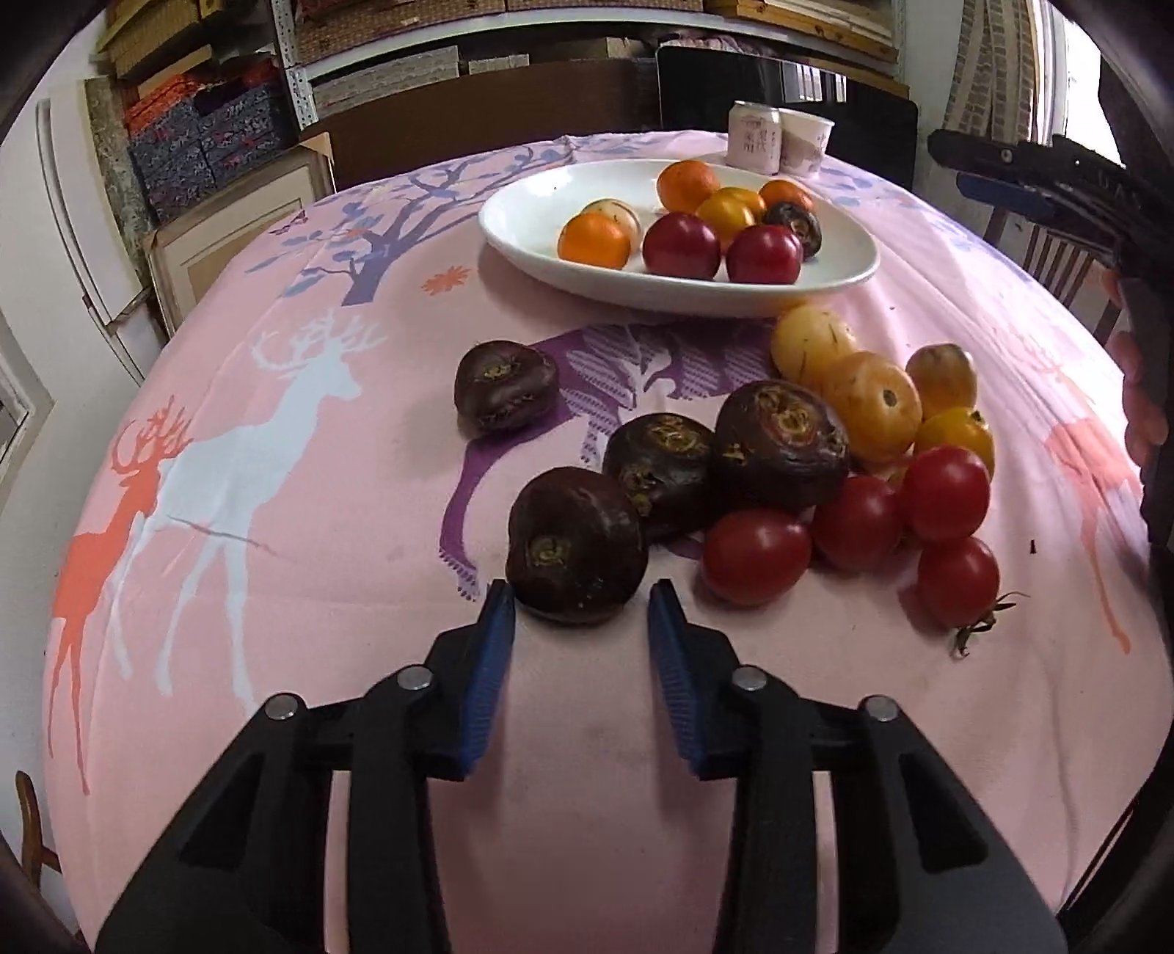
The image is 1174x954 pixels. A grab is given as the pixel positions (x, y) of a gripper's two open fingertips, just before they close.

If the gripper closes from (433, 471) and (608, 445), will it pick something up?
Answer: No

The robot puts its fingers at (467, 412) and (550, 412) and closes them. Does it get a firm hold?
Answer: No

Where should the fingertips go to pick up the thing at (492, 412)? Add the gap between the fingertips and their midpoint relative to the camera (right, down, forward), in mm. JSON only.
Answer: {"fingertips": [[432, 417], [587, 388]], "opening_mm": 63, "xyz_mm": [-28, -32, 176]}

